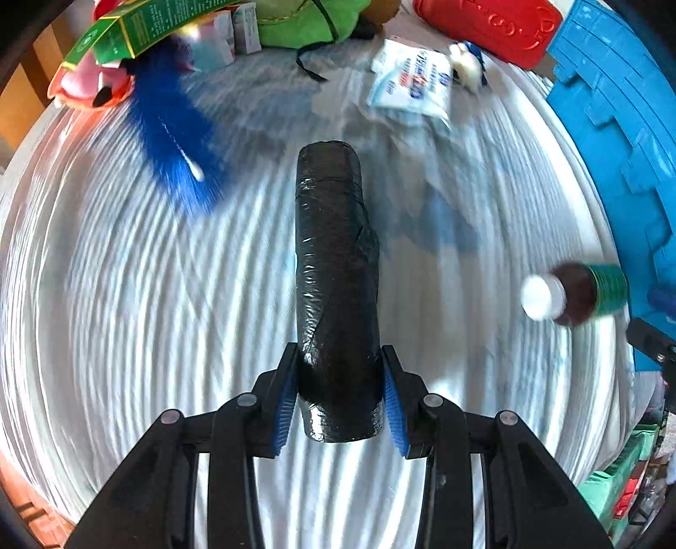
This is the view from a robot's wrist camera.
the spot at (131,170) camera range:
12.9 centimeters
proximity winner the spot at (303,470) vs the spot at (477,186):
the spot at (303,470)
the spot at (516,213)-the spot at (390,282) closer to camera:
the spot at (390,282)
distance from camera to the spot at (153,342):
10.8 centimeters
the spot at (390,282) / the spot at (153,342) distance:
13.0 centimeters
